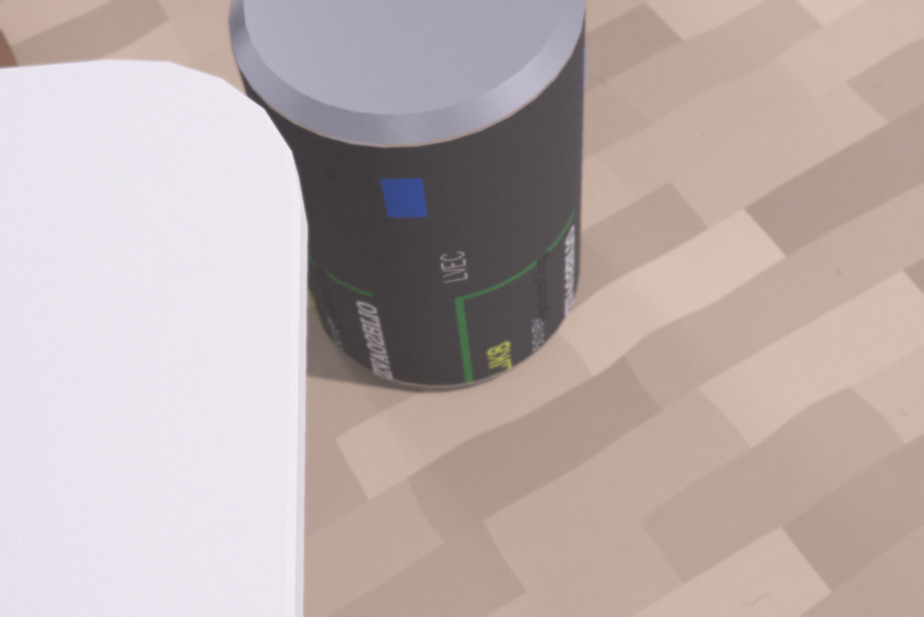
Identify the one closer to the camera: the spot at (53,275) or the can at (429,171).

the spot at (53,275)

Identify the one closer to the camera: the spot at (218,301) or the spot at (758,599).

the spot at (218,301)

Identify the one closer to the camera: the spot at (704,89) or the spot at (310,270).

the spot at (310,270)

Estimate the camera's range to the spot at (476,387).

34.8 cm

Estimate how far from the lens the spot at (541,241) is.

30.5 cm

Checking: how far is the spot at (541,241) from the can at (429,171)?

4.9 cm

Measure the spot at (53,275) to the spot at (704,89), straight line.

25.0 cm

